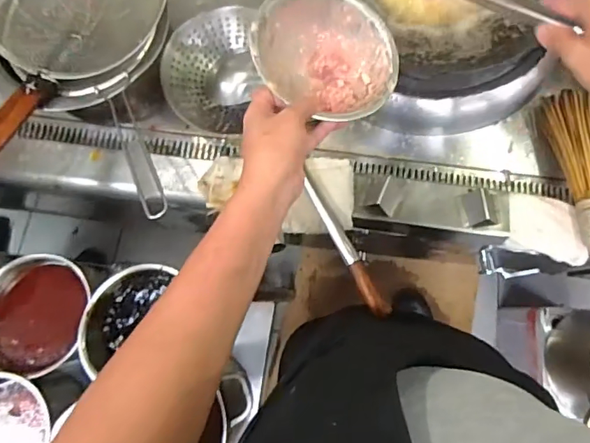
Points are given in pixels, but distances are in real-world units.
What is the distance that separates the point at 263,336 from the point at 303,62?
2.612ft

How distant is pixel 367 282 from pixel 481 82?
36.7cm

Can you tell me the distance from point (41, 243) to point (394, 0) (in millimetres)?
1369

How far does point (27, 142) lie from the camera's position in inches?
32.53

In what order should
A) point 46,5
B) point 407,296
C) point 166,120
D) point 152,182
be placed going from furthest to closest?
point 407,296, point 166,120, point 46,5, point 152,182

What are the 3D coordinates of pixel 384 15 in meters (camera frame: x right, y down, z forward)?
(0.138, -0.314, 0.673)

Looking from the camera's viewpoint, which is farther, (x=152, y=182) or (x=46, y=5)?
(x=46, y=5)

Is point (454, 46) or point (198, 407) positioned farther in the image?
point (454, 46)

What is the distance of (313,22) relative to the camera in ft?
1.862

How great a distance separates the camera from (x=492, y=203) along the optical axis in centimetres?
70.8

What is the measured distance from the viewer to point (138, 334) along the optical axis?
387 millimetres

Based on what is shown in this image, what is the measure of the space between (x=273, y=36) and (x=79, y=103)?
0.332m

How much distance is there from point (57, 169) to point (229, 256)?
0.563 m

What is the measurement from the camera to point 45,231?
1614 mm

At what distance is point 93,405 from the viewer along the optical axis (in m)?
0.363

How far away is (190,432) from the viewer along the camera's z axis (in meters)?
0.378

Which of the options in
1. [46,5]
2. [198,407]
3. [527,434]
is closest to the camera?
[527,434]

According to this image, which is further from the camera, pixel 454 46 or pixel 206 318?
pixel 454 46

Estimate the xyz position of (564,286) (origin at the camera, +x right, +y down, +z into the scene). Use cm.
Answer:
(83.0, 19.6, 139.5)

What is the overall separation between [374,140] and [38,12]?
0.697 m

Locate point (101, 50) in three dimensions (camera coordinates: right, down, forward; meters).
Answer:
(-0.284, -0.261, 0.735)

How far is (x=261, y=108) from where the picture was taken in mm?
473

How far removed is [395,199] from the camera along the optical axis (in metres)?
0.745
